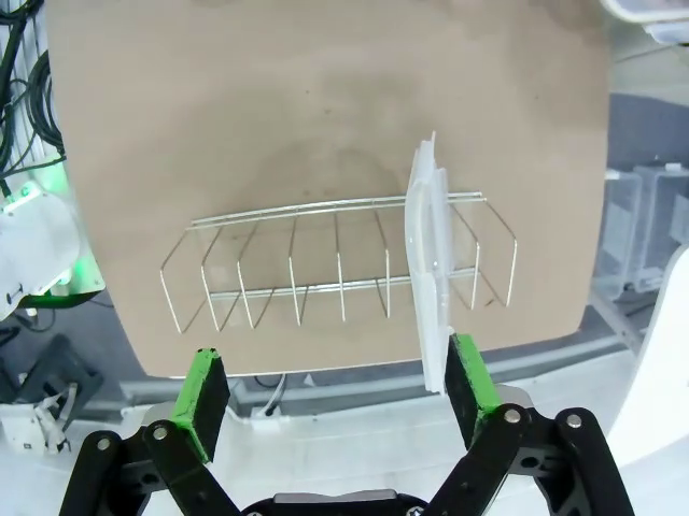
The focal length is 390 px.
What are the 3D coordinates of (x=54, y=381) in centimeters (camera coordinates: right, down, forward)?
(-145.3, 57.7, 152.1)

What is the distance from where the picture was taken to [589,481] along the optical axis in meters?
0.07

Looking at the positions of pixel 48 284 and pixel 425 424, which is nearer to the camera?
pixel 48 284

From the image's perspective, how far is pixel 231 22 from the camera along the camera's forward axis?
0.984 feet

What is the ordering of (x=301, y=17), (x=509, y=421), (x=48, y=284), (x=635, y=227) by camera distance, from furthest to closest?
(x=635, y=227) > (x=48, y=284) > (x=301, y=17) > (x=509, y=421)

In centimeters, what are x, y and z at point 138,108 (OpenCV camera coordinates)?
(-20.5, -15.7, 33.1)

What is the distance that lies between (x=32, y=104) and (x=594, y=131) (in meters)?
0.76

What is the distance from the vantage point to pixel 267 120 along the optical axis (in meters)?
0.34

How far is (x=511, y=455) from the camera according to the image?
7.8 centimetres

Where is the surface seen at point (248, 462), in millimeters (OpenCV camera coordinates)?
(-398, 814, 1449)

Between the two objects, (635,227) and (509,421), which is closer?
(509,421)

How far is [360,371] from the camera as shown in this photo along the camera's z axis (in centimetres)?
167.9

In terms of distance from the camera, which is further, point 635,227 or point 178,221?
point 635,227

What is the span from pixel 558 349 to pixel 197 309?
69.64 inches

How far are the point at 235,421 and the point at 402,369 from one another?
2.622ft

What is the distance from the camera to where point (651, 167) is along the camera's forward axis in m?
1.22

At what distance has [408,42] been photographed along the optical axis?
0.31 meters

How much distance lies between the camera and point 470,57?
12.50 inches

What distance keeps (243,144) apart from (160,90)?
10.2 centimetres

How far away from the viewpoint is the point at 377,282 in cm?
41.9

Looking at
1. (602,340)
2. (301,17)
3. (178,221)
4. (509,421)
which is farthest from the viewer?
(602,340)

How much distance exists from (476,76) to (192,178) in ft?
0.97

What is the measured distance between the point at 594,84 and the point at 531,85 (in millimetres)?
81
